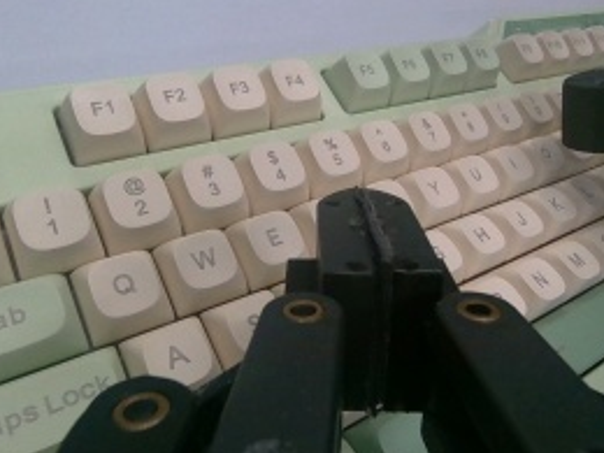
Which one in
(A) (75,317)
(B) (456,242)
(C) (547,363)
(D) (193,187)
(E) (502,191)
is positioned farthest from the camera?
(E) (502,191)

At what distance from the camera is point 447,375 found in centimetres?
7.0

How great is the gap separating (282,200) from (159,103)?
0.134 feet

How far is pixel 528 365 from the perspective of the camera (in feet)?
0.201

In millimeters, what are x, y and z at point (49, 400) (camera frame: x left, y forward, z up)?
(46, 93, -32)

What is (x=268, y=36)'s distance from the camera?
0.227 meters

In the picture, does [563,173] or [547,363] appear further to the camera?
[563,173]

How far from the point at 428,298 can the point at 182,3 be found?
0.194 meters

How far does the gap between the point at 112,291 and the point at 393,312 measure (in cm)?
6.1

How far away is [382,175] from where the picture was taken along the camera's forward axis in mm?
152

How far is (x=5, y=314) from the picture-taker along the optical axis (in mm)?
97

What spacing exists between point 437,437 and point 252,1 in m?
0.218

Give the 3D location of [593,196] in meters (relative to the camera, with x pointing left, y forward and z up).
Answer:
(-0.103, 0.176, 0.011)

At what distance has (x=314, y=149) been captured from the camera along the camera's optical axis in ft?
0.465

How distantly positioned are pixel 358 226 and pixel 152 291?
48 millimetres

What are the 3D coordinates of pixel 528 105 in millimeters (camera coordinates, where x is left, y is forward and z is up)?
(-85, 188, 45)

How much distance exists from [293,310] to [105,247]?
60 mm

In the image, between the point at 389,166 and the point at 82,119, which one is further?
the point at 389,166

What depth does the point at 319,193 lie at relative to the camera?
0.466ft

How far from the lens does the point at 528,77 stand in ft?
0.680

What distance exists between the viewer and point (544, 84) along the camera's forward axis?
8.30 inches

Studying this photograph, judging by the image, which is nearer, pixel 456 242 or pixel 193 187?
pixel 193 187

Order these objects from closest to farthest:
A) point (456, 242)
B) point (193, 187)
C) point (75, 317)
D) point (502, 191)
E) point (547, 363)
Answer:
point (547, 363)
point (75, 317)
point (193, 187)
point (456, 242)
point (502, 191)
